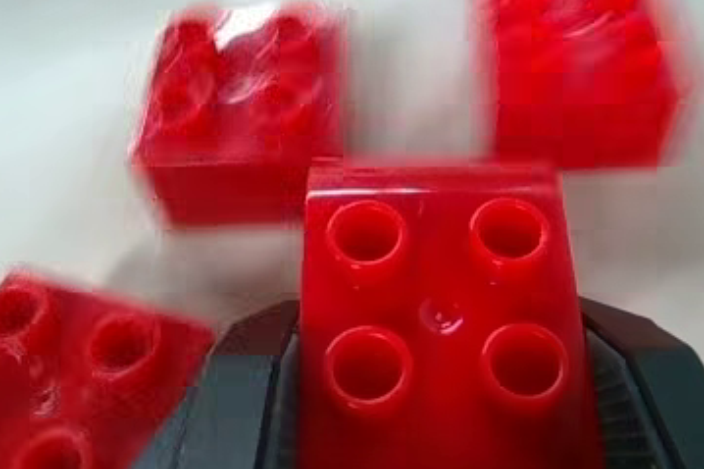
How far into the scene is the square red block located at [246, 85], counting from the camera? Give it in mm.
The square red block located at [246, 85] sits about 134 millimetres away.

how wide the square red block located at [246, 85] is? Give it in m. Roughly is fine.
Approximately 0.03 metres.

